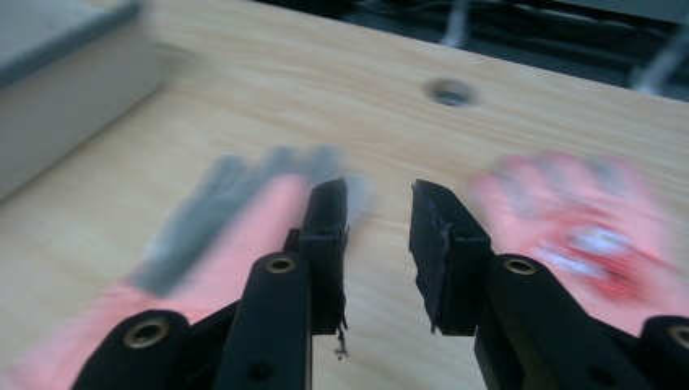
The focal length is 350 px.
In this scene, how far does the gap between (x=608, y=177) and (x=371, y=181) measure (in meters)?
0.193

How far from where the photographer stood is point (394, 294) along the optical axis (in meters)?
0.226

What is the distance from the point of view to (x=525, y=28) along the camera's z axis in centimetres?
156.0

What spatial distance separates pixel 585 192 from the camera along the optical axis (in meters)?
0.275

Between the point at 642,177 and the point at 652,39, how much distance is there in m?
1.618

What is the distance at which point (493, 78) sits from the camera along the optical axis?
0.373 metres

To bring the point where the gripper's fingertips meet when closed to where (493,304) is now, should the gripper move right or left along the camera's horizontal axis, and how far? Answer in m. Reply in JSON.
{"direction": "right", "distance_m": 0.020}

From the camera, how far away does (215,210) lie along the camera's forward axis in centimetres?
24.3

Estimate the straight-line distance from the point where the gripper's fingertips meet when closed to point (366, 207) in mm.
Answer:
156

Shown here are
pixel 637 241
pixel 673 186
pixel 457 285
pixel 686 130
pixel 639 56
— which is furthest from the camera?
pixel 639 56

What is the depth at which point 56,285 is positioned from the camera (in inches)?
9.08

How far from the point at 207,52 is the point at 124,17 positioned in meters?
0.122

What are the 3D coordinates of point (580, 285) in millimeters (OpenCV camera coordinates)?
(154, 58, 227)

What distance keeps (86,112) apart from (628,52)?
1874 millimetres

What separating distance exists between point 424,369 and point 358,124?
213 mm

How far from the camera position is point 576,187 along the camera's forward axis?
10.97 inches

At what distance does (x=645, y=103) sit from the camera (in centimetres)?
34.4

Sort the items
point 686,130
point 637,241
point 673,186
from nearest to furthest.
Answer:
1. point 637,241
2. point 673,186
3. point 686,130

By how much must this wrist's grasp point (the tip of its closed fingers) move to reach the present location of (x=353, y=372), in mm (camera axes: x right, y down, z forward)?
(-3, 91, 85)

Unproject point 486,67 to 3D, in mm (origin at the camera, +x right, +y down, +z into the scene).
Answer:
(159, -142, 388)

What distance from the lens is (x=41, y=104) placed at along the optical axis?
0.264 m

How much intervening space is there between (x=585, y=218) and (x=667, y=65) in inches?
56.25

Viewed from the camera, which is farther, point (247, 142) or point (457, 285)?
point (247, 142)

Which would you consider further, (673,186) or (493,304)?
(673,186)

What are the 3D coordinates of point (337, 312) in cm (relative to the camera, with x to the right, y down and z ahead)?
(-0.1, 2.7, 8.1)

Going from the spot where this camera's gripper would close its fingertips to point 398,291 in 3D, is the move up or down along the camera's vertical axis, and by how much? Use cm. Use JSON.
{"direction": "down", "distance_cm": 5.3}
